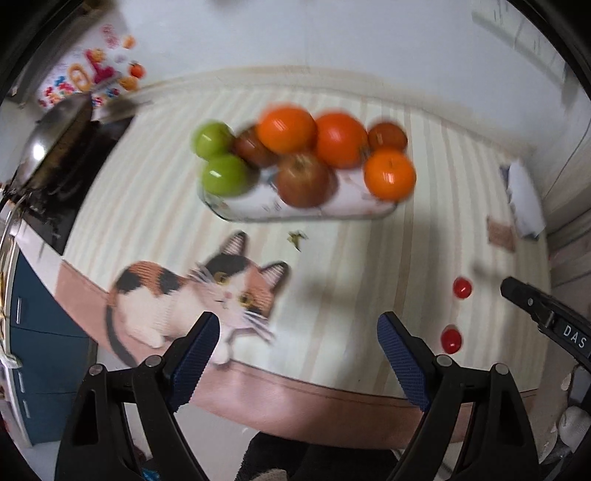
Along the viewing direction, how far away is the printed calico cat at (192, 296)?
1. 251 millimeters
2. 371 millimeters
1.
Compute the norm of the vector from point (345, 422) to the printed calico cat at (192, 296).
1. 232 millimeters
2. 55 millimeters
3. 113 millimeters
1.
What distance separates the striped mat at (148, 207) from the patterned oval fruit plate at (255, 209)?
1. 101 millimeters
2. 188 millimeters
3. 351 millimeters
2.
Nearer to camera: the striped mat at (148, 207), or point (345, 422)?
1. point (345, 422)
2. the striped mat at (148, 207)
1.
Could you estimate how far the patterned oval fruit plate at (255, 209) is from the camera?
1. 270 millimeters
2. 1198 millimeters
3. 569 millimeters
1.
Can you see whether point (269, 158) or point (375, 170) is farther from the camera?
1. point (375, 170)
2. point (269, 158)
2.
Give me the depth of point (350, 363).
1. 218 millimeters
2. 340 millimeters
1.
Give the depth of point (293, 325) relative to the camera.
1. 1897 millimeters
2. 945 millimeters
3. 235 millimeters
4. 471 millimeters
3.
